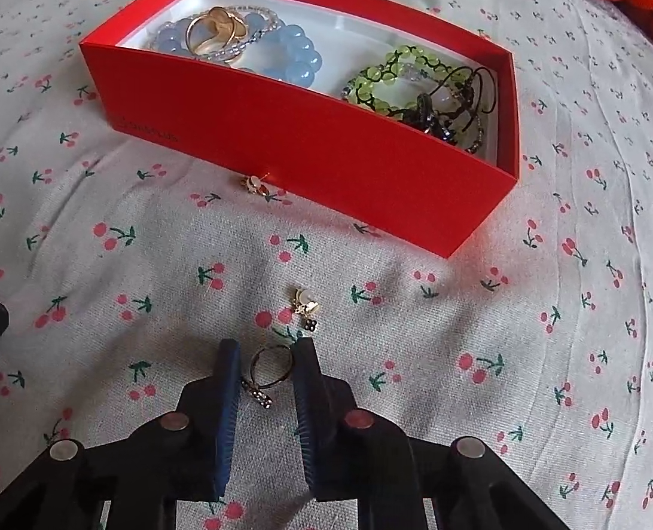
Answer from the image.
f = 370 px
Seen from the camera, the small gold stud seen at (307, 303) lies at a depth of 13 cm.
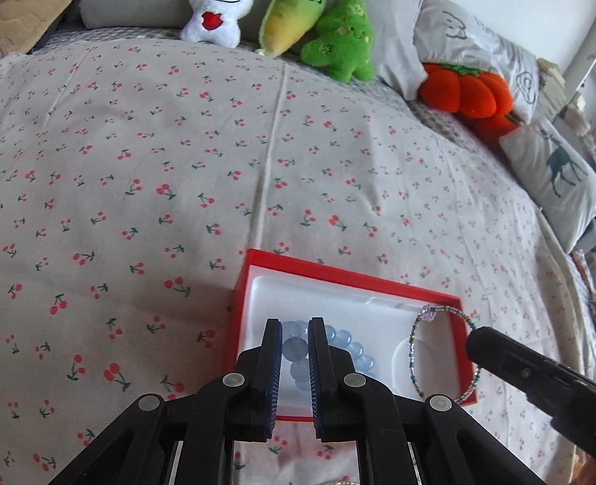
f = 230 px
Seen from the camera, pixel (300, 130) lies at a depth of 31 cm.
